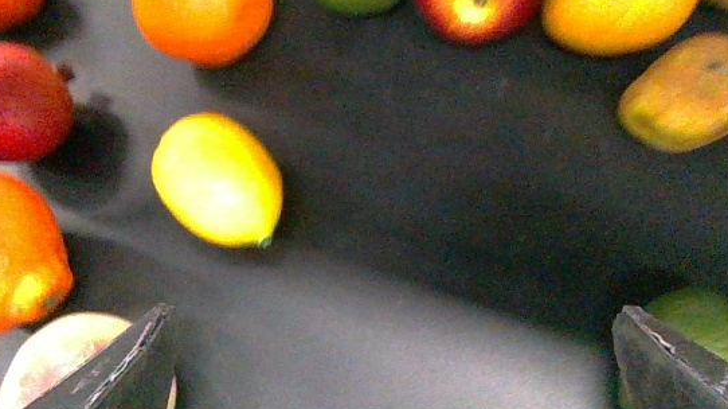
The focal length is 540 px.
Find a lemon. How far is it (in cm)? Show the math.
Position in the image: (218, 179)
Edges: (156, 148), (279, 210)
Span in pixels = sqrt((279 - 156)^2 + (210 - 148)^2) = 138 px
Physical span ≈ 7.9 cm
Distance from the camera = focal length * physical span / span in pixels = 540 * 7.9 / 138 = 30.9 cm
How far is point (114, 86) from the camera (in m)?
0.399
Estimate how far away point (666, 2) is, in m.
0.287
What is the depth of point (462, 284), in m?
0.297
